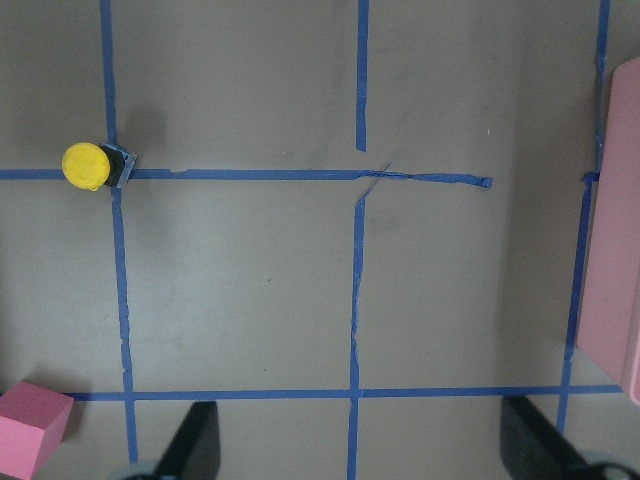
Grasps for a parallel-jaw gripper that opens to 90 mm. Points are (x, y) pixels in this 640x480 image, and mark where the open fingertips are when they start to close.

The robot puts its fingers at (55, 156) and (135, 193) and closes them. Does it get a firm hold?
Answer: Yes

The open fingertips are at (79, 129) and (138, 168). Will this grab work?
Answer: Yes

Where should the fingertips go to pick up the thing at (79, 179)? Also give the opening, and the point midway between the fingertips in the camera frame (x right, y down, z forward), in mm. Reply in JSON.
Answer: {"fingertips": [[96, 132], [103, 199]], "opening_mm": 59, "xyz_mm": [-195, -67, 409]}

